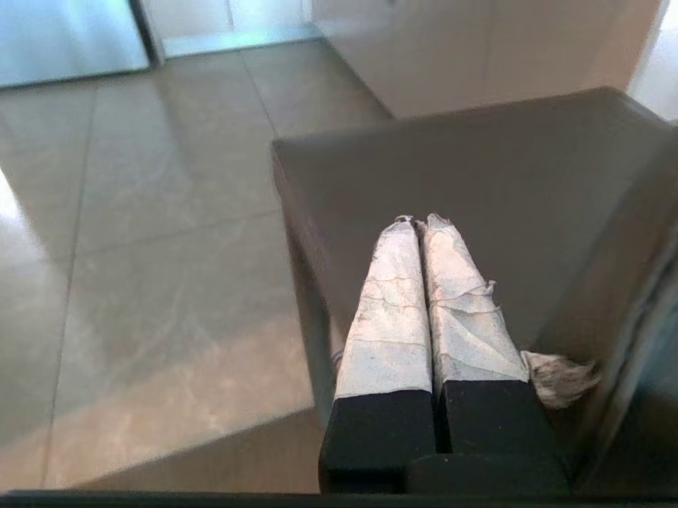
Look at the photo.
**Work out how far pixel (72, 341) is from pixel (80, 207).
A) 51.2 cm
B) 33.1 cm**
A

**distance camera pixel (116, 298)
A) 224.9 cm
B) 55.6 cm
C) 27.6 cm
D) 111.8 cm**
D

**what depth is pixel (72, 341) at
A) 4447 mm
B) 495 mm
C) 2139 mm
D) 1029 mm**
D

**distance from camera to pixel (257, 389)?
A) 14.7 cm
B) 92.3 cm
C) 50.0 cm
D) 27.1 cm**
B

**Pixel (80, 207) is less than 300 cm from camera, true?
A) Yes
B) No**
A

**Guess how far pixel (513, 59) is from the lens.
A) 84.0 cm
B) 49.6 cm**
A

